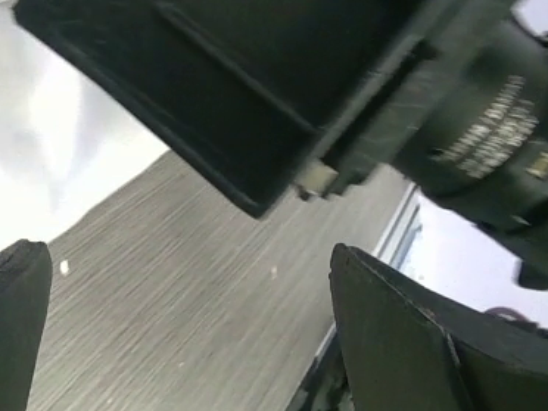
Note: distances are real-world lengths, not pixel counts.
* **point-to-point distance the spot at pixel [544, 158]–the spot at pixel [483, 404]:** 0.117 metres
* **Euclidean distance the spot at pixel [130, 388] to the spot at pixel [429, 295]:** 0.178 metres
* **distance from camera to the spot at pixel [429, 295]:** 0.107 metres
